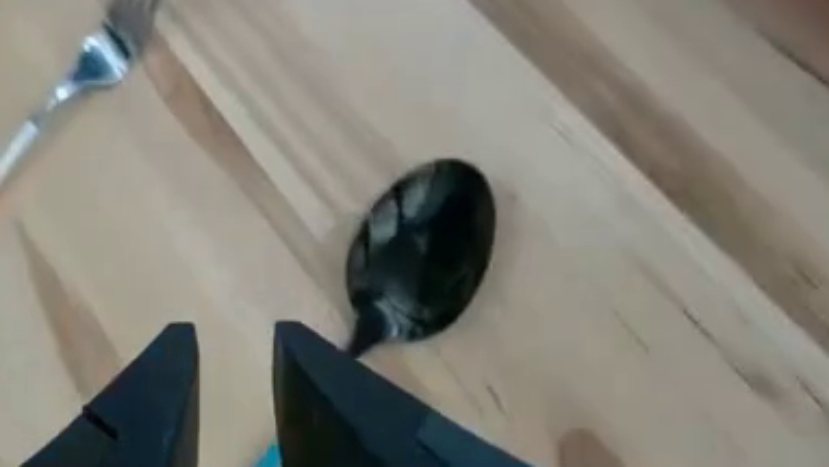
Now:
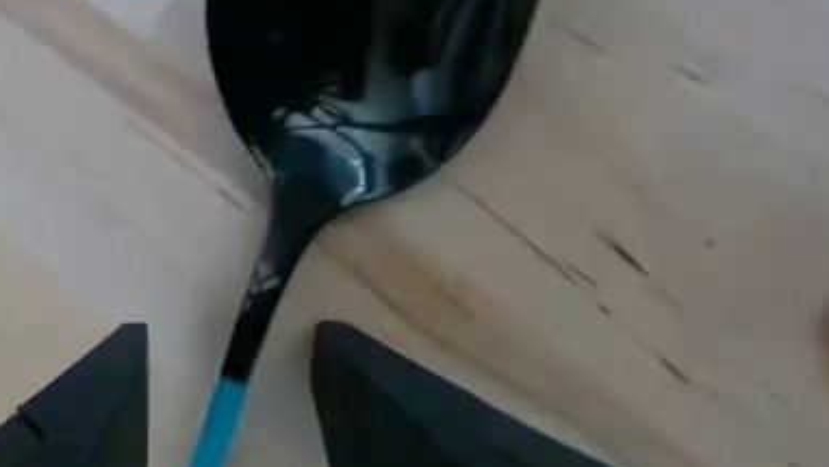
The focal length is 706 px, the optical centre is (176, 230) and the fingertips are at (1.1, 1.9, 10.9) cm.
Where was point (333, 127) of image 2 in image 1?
[390, 308]
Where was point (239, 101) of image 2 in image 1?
[352, 281]
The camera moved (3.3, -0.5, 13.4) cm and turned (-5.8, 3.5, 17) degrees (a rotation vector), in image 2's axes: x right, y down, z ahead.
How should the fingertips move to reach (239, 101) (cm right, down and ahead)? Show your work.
Same point in image 1: (352, 281)
Lens distortion: small
With the camera's turn undone = (352, 281) rotated by (5.8, -3.5, -17) degrees = (304, 164)
Parallax in x = 304 − 239 = 65 px
Pixels from centre = 304 − 176 = 128 px
Depth = (focal length × move right − pixels from centre × move ahead) / parallax = (706 × 3.3 − 128 × 13.4) / 65 = (2329.8 − 1715.2) / 65 = 614.6 / 65 = 9.5 cm
Right of the camera = (x − centre x) × depth / focal length = (239 − 176) × 9.5 / 706 = 0.8 cm
Down from the camera = (y − centre y) × depth / focal length = (101 − 230) × 9.5 / 706 = -1.7 cm
Offset = (right, down, depth) − fingertips = (0.8, -1.7, 9.5) − (1.1, 1.9, 10.9) = (-0.3, -3.6, -1.4) cm
Between the fingers? no
